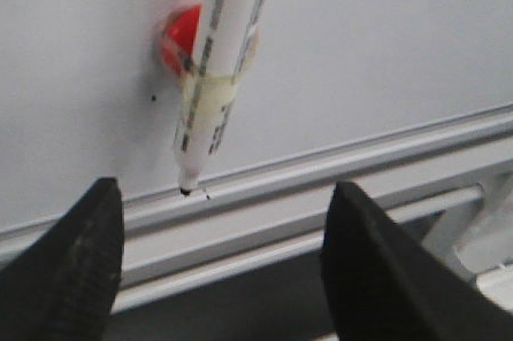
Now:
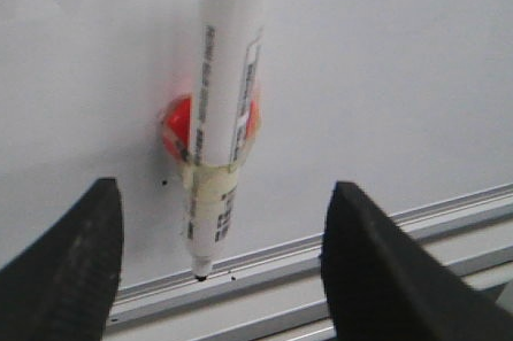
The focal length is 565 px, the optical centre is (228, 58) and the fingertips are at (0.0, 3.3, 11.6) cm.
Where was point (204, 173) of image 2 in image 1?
[207, 83]
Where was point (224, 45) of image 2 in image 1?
out of view
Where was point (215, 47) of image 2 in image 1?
out of view
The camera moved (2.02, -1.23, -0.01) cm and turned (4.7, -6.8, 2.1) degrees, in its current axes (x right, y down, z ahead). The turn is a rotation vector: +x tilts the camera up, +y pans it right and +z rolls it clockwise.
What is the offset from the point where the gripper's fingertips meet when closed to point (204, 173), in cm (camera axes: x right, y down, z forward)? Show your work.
In image 1: (207, 83)
Lens distortion: small
Without the rotation = (207, 83) rotated by (-4.7, 6.8, -2.1) degrees = (276, 129)
Parallax in x = 276 - 204 = 72 px
Pixels from centre = 276 - 228 = 48 px
Depth = (focal length × move right - pixels from centre × move ahead) / parallax = (565 × 2.02 - 48 × (-0.01)) / 72 = (1141.3 - (-0.48)) / 72 = 1141.78 / 72 = 15.9 cm
Right of the camera = (x - centre x) × depth / focal length = (204 - 228) × 15.9 / 565 = -0.7 cm
Down from the camera = (y - centre y) × depth / focal length = (173 - 58) × 15.9 / 565 = 3.2 cm
From the fingertips = (right, down, depth) - fingertips = (-0.7, 3.2, 15.9) - (0.0, 3.3, 11.6) = (-0.7, -0.1, 4.3) cm
Between the fingers? no
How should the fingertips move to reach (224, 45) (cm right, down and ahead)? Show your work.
In image 1: out of view, so can't triangulate
Estimated depth ≈ 12.8 cm
Right of the camera = (x - centre x) × depth / focal length = (224 - 228) × 12.8 / 565 = -0.1 cm
Down from the camera = (y - centre y) × depth / focal length = (45 - 58) × 12.8 / 565 = -0.3 cm
From the fingertips = (right, down, depth) - fingertips = (-0.1, -0.3, 12.8) - (0.0, 3.3, 11.6) = (-0.1, -3.6, 1.2) cm
Between the fingers? no
